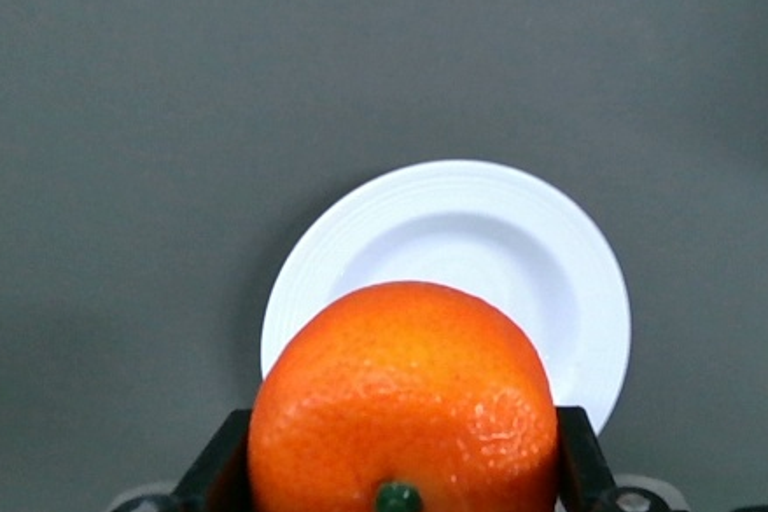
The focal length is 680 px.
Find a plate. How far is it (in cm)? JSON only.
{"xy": [485, 229], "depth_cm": 40.9}
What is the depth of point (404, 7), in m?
0.402
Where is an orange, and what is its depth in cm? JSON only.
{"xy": [403, 451], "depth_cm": 12.1}
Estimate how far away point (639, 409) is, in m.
0.466
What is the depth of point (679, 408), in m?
0.472
